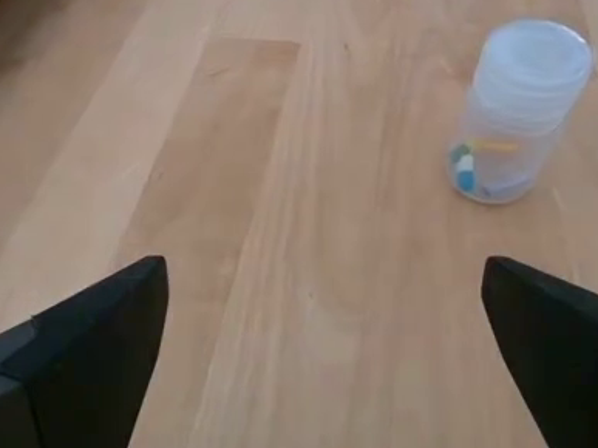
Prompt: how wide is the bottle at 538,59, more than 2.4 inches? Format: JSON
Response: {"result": false}

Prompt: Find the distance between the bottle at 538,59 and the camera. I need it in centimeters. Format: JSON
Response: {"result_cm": 15.0}

